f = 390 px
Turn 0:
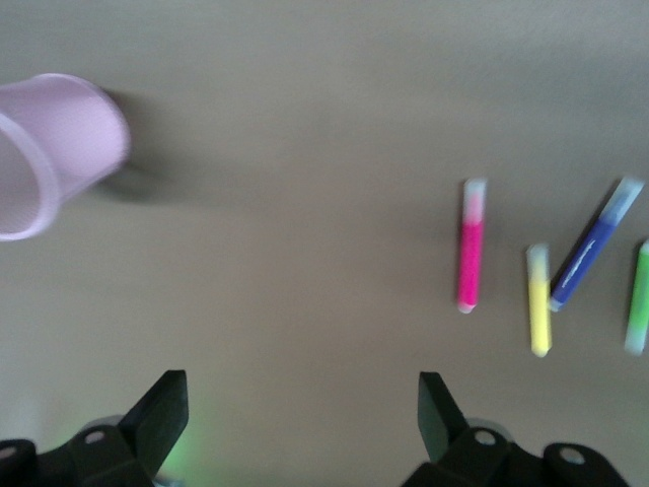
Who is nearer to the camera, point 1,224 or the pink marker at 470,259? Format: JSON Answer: {"estimate": "point 1,224"}
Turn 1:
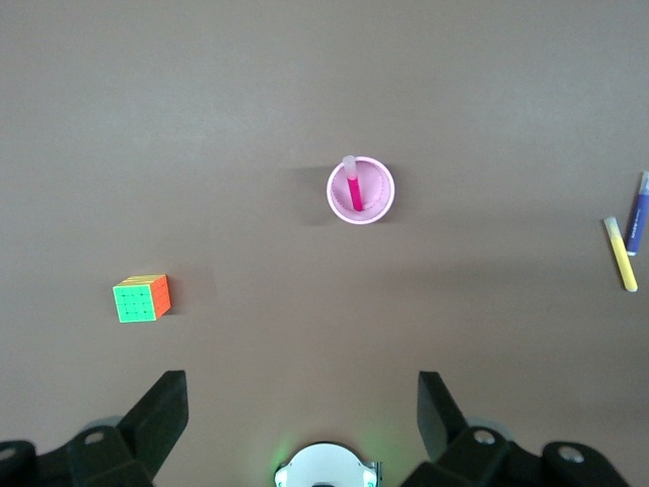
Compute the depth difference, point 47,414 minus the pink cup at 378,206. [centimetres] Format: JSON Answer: {"estimate_cm": 15.8}
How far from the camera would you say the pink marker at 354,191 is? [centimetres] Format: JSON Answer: {"estimate_cm": 56.1}
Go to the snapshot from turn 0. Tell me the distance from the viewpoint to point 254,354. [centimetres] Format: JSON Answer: {"estimate_cm": 42.5}
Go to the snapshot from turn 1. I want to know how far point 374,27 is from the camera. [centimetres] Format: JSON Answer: {"estimate_cm": 56.9}
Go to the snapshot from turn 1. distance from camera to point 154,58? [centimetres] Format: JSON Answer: {"estimate_cm": 58.7}
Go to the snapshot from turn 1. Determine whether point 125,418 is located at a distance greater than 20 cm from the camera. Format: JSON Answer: {"estimate": false}
